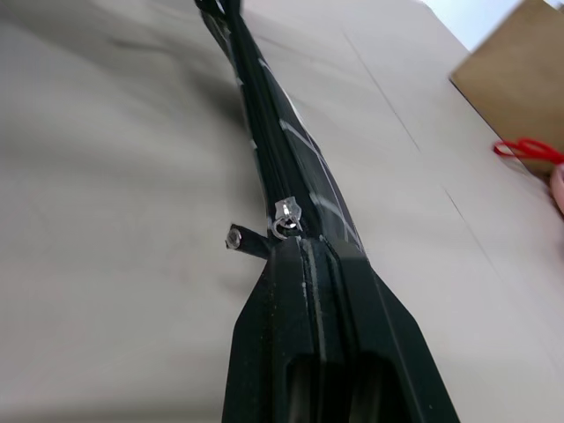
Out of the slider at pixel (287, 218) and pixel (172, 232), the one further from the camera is pixel (172, 232).
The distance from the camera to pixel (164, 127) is 9 in.
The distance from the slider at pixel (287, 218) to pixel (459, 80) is 23 in.
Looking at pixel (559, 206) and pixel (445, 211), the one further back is pixel (559, 206).
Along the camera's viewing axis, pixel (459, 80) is 22 in out.
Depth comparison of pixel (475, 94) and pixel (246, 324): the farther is pixel (475, 94).
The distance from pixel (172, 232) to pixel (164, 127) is 3 in.
